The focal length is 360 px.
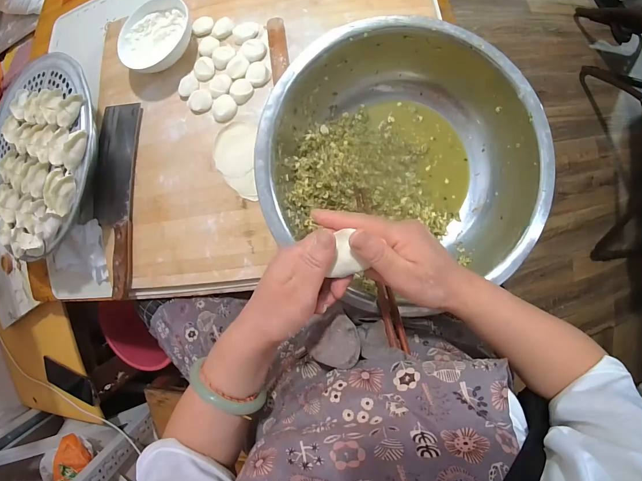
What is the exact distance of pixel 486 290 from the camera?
276 mm

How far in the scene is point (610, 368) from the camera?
9.27 inches

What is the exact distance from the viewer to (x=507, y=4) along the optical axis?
0.957 m

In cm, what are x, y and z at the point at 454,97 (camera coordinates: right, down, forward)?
(17.9, -19.4, 43.1)

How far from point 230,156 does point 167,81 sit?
17.3 cm

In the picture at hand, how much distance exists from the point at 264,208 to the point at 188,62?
0.982 ft

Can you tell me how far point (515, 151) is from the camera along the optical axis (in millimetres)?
399

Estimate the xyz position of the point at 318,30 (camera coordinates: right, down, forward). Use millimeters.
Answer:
(-13, -314, 468)

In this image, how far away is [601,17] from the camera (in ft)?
2.582

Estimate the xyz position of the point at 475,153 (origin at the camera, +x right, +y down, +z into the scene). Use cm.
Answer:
(21.8, -12.1, 45.7)

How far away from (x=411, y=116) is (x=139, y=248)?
468mm

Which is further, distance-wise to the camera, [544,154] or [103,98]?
[103,98]

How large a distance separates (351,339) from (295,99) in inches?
10.59

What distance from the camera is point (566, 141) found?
978 mm

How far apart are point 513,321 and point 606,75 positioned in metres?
1.154

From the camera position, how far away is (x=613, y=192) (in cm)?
97.5

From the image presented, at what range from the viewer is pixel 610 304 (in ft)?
3.236

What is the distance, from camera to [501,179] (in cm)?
42.7

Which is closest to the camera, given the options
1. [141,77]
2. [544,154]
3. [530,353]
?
[530,353]

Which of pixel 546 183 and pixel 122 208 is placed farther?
pixel 122 208

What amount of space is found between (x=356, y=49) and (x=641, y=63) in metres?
1.799

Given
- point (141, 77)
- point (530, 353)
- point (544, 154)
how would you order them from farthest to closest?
point (141, 77)
point (544, 154)
point (530, 353)

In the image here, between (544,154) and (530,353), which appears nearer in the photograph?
(530,353)
